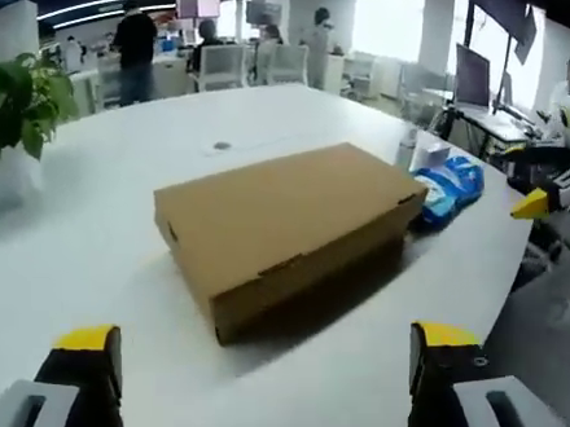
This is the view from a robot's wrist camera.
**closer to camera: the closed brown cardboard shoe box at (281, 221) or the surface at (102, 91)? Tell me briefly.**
The closed brown cardboard shoe box at (281, 221) sits closer.

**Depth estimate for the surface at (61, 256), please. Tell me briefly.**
11.2in, roughly.

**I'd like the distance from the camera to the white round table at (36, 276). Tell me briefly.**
Around 9.7in.

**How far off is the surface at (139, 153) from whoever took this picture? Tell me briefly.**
Somewhere near 21.6in.

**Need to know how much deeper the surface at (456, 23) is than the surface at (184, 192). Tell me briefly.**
It's 113.6in deeper.

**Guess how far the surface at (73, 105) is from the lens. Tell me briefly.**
16.6in, roughly.

